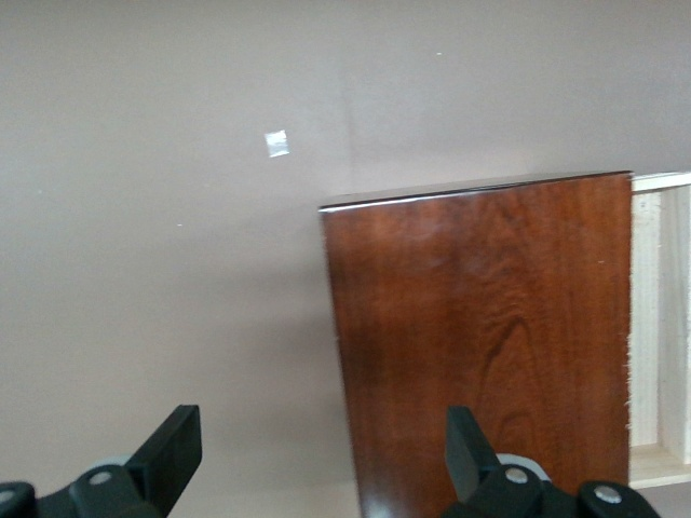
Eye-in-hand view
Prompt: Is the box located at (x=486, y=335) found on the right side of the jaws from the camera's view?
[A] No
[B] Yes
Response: [B]

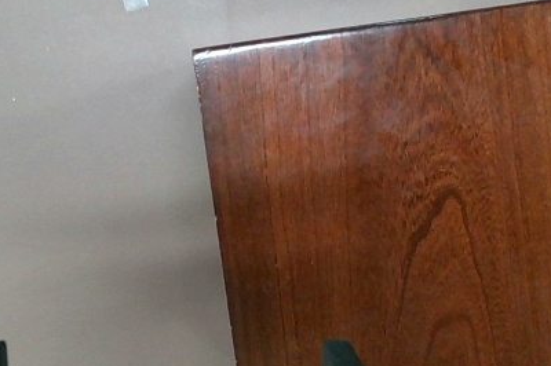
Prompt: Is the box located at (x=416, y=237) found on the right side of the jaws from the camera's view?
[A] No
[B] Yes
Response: [B]

